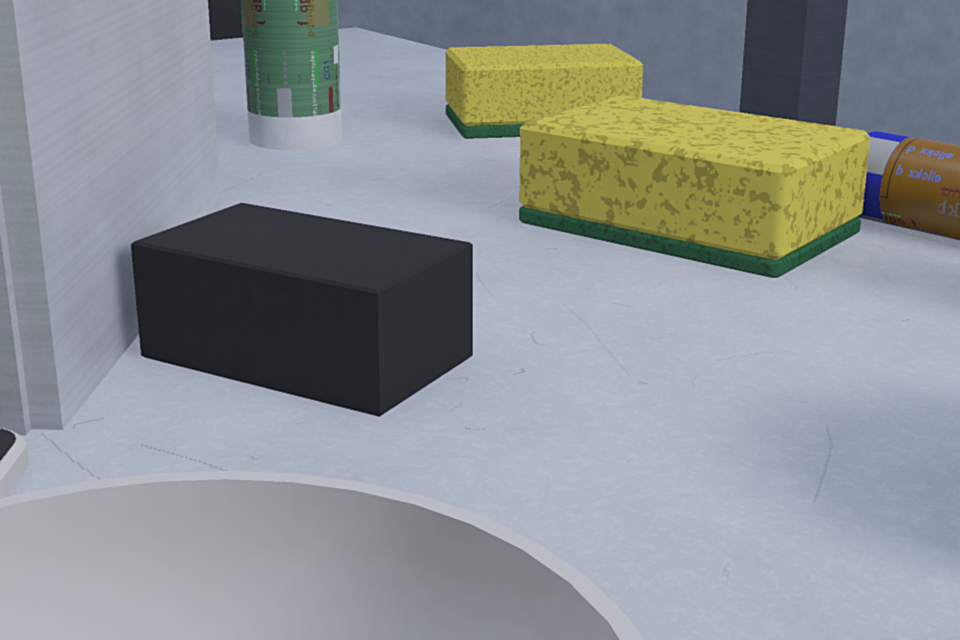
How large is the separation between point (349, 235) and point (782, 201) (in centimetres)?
14.9

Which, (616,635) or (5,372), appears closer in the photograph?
(616,635)

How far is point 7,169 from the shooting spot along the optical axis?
1.007 ft

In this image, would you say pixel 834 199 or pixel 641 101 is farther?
pixel 641 101

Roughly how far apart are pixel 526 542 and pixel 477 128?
44.8 cm

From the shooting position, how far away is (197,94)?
45.2cm

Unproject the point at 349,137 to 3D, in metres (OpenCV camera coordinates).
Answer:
(-0.062, -0.086, 0.633)

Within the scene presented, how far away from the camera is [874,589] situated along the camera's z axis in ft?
0.864

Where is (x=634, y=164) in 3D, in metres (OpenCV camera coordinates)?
(0.053, -0.054, 0.461)

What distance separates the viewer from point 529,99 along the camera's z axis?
629mm

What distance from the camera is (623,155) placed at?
1.519 ft

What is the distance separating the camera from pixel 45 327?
320 millimetres

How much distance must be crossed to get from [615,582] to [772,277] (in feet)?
0.658

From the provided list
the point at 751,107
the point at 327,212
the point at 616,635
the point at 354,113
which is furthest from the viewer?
the point at 751,107

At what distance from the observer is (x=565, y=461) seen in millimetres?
315

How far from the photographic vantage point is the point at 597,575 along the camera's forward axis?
0.878ft

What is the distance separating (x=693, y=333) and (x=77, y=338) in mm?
174

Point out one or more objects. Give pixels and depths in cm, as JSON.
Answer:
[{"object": "box", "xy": [306, 304], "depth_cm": 33.7}]
